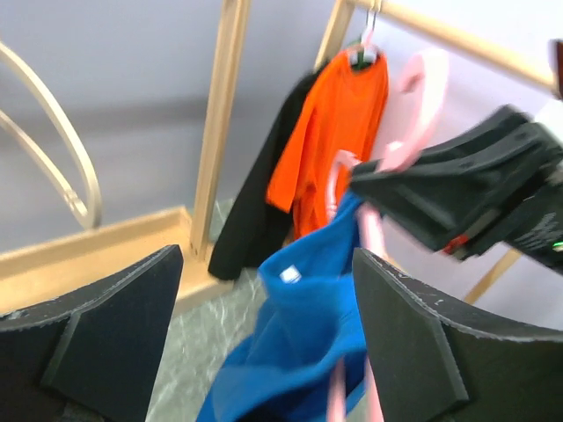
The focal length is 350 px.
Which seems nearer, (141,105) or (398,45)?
(141,105)

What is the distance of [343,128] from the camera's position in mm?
725

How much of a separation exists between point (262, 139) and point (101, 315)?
0.880 metres

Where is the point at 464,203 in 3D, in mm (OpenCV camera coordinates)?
(127, -7, 235)

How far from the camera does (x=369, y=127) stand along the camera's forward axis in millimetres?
858

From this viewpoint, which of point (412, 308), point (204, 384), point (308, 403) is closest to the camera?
point (412, 308)

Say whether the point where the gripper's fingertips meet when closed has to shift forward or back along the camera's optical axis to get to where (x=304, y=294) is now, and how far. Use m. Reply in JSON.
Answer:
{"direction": "forward", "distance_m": 0.095}

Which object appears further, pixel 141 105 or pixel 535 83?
pixel 141 105

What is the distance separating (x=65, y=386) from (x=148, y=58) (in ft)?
2.195

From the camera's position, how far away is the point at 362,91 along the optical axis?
72.2 cm

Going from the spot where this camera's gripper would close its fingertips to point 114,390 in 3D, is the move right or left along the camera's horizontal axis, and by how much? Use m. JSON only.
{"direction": "left", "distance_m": 0.038}

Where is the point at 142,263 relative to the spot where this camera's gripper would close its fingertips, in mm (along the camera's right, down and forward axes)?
(-41, -1, -33)

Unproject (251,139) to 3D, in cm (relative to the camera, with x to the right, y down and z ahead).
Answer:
(-7.7, -19.5, 90.8)

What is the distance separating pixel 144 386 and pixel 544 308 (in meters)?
0.883

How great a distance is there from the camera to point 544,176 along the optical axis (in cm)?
20.5

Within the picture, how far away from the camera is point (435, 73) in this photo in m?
0.196

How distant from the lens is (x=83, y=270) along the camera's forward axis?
0.691 m

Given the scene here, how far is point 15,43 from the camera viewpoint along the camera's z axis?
49.7 centimetres

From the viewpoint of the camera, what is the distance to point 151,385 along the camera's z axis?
4.54 inches

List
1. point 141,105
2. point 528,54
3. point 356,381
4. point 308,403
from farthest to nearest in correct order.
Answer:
point 141,105
point 528,54
point 308,403
point 356,381

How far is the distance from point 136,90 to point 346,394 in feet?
2.078

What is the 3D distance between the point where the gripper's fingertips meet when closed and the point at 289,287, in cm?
11.0

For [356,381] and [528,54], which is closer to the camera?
[356,381]

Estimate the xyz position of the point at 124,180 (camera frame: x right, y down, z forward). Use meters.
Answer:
(-0.342, -0.071, 0.751)

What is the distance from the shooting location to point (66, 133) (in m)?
0.268

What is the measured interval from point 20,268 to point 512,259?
2.889 feet

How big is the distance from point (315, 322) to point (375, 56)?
0.652m
